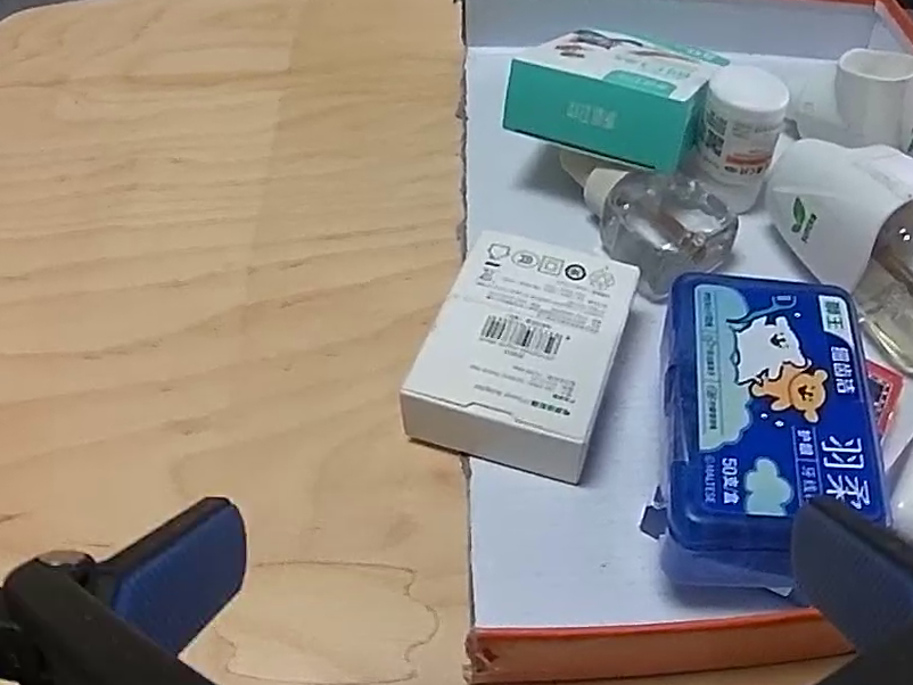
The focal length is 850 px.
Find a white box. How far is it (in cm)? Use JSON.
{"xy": [509, 374], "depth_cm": 25.9}
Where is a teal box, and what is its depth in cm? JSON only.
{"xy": [623, 97], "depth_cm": 30.6}
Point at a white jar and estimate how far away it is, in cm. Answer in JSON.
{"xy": [742, 112], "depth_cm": 31.1}
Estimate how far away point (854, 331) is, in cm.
24.0
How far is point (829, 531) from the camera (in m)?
0.120
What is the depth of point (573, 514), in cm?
25.7
